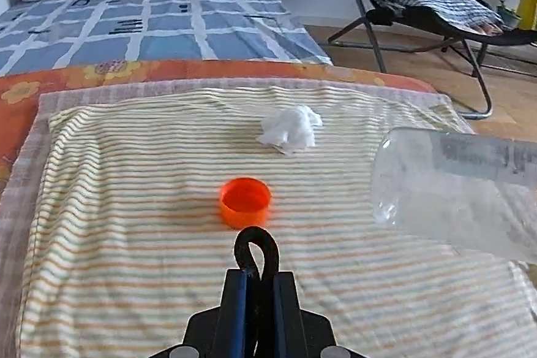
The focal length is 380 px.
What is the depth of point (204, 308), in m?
0.269
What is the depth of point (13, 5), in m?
1.080
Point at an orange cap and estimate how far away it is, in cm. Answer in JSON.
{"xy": [247, 201], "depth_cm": 34.4}
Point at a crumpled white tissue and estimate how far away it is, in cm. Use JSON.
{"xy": [291, 128], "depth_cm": 40.9}
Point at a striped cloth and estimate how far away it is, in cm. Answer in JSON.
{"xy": [133, 266], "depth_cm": 28.7}
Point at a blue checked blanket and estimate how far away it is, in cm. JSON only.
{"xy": [146, 30], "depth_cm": 80.4}
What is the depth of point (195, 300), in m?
0.272
